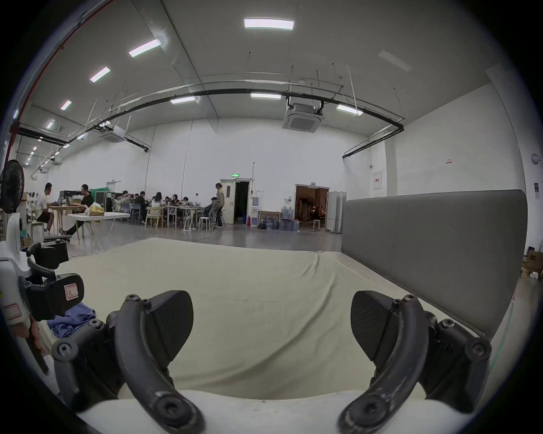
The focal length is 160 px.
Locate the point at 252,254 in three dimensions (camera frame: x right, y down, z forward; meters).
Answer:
(-0.155, 0.306, 1.290)

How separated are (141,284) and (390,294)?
3.965 ft

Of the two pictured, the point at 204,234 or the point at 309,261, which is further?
the point at 204,234

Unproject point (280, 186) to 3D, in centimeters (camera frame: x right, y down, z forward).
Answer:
(39.5, -144.0, 734.1)

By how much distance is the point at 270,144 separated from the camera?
7197 millimetres

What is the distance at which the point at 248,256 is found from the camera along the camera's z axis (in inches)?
47.83

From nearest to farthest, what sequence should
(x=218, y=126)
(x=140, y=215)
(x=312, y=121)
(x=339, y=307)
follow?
(x=339, y=307) → (x=312, y=121) → (x=140, y=215) → (x=218, y=126)

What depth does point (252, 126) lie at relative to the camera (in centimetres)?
707.6

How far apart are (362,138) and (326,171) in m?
3.239

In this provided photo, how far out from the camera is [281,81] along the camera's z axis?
4.167 m

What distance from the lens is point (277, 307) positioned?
57.1cm

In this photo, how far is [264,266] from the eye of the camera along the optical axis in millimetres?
1041

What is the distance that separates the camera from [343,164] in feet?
24.481

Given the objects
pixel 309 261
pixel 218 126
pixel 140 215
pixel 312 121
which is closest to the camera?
pixel 309 261

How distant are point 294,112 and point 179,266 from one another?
410.0 cm

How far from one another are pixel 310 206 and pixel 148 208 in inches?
285.05

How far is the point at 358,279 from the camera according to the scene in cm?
82.8

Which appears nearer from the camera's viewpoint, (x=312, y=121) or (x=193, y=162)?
(x=312, y=121)

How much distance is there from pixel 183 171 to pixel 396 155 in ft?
35.012

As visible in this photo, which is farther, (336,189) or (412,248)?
(336,189)

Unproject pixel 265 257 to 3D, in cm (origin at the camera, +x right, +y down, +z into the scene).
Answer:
(-5.0, 31.7, 122.5)

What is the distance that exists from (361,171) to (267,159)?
501.8 centimetres

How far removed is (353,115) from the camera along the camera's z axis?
5.674m
